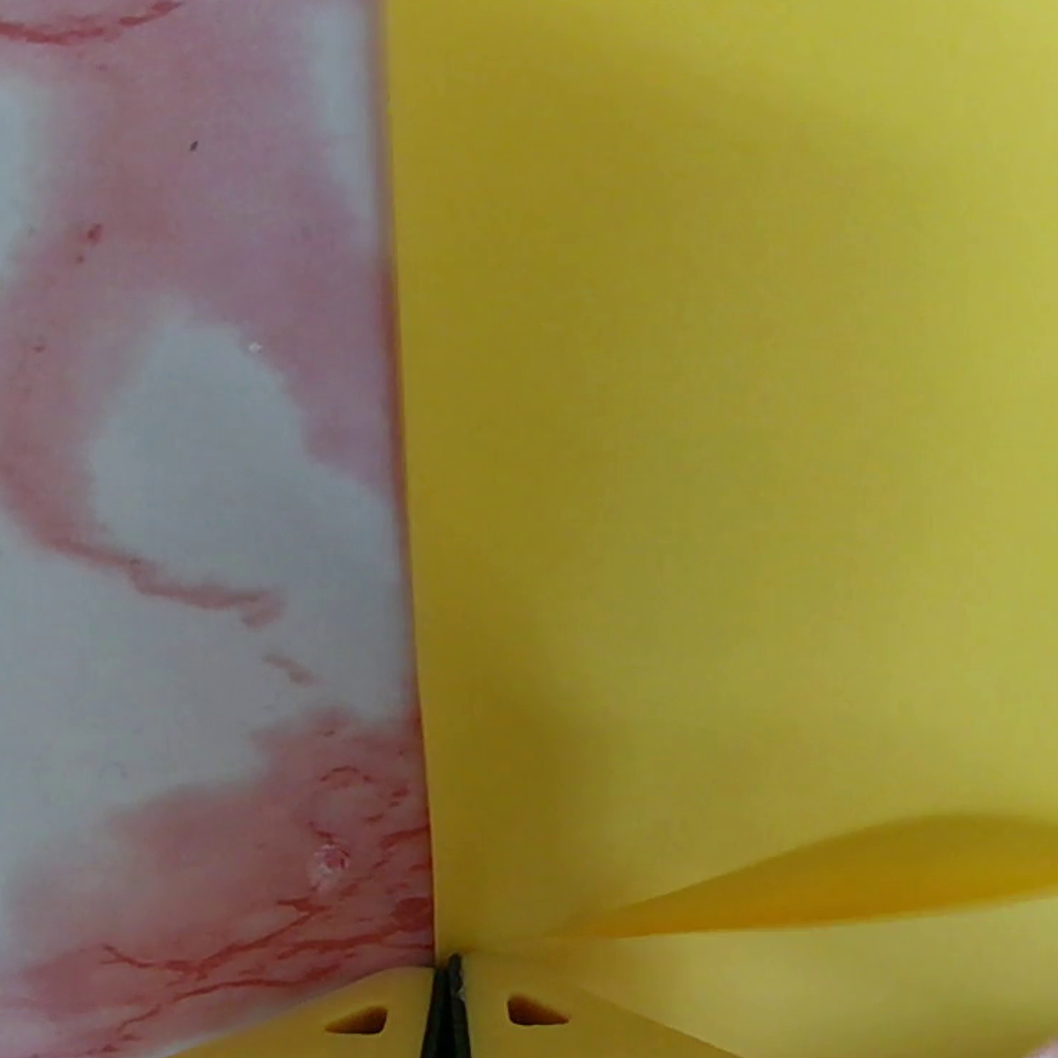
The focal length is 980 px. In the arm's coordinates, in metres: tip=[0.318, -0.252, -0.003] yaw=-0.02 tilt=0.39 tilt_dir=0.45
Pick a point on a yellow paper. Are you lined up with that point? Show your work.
Yellow paper: pixel (844, 368)
Spot straight below the gripper: (385, 960)
Gap right in the picture ≈ 0.042 m
Gap up in the picture ≈ 0.059 m
Picture right, in the arm's axes = (cos(yaw), sin(yaw)) = (cos(-0.02), sin(-0.02)) = (1.000, -0.020)
Picture up, in the arm's axes = (-sin(yaw), cos(yaw)) = (0.020, 1.000)
Move = gap right · picture right + gap up · picture up = 0.042 · (1.000, -0.020) + 0.059 · (0.020, 1.000) = (0.043, 0.058) m
Target = tip + move = (0.318, -0.252) + (0.043, 0.058) = (0.361, -0.194) m
Length of the move = √(0.043² + 0.058²) = 0.072 m
Lined up (within 0.02 m)? 0.072 ≥ 0.02, so no
